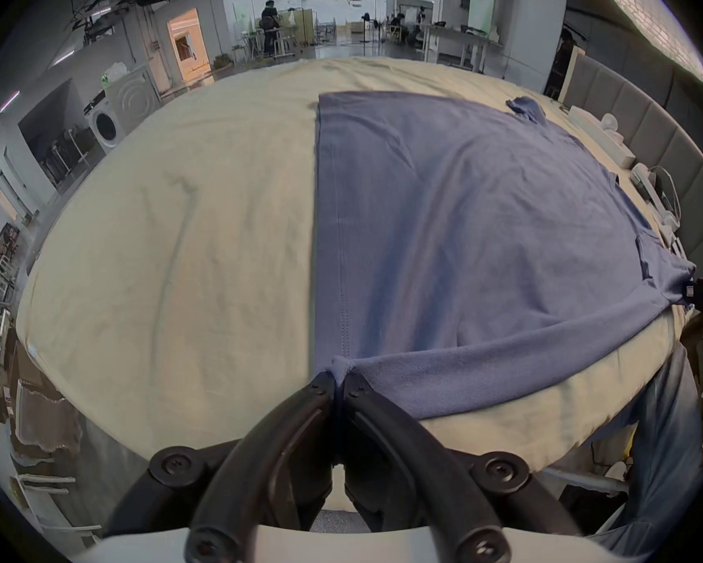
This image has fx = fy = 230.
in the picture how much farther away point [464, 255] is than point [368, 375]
Estimated 4.0cm.
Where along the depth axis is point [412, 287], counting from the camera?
About 14.9cm from the camera.
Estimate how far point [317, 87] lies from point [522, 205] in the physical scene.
Close to 45.3cm.
